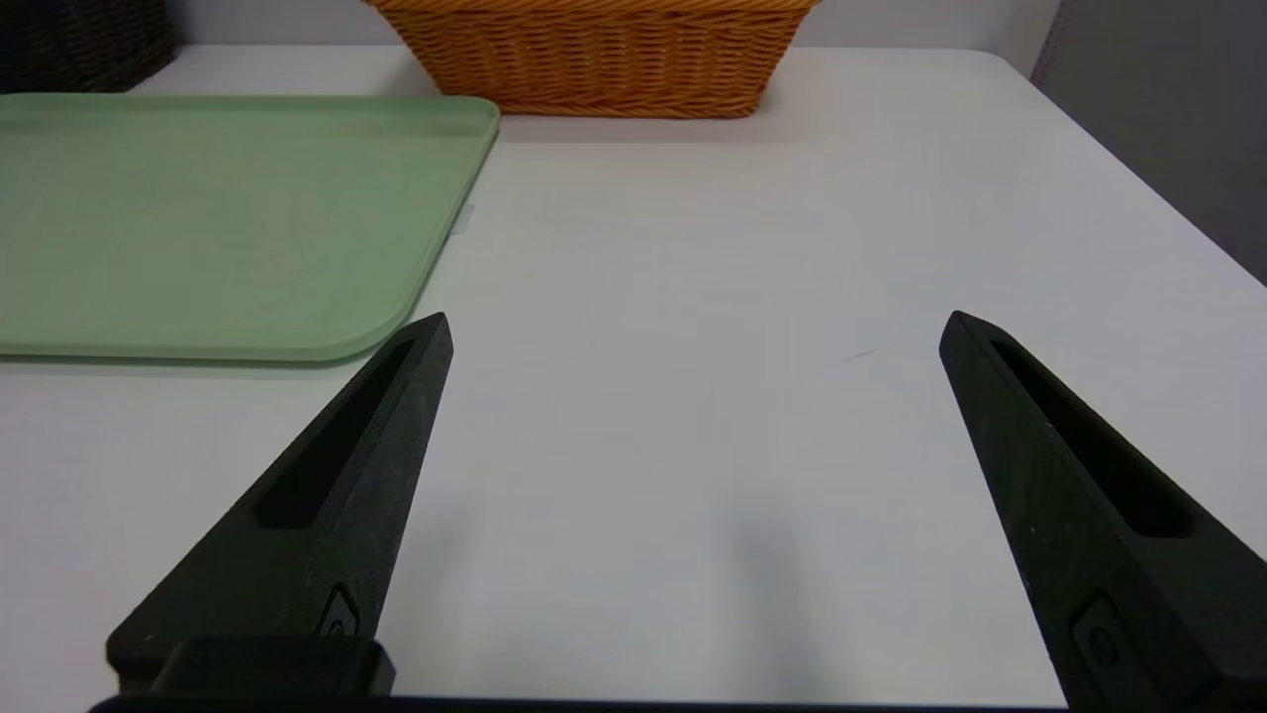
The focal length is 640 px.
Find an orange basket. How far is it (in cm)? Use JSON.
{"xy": [582, 57], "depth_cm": 41.3}
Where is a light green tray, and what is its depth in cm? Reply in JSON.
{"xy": [226, 224], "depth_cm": 34.0}
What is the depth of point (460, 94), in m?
0.453
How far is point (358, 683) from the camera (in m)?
0.055
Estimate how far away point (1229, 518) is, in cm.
20.4
